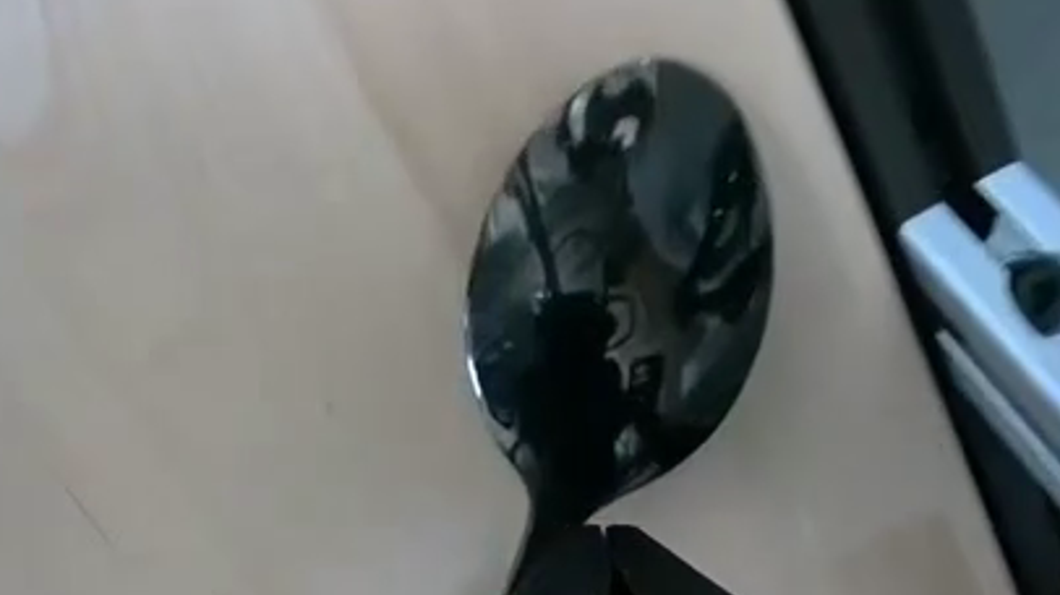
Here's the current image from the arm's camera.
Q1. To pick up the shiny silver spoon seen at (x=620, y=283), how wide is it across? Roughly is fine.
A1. Maybe 4 cm.

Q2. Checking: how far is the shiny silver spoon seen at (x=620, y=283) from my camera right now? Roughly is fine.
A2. Approximately 11 cm.

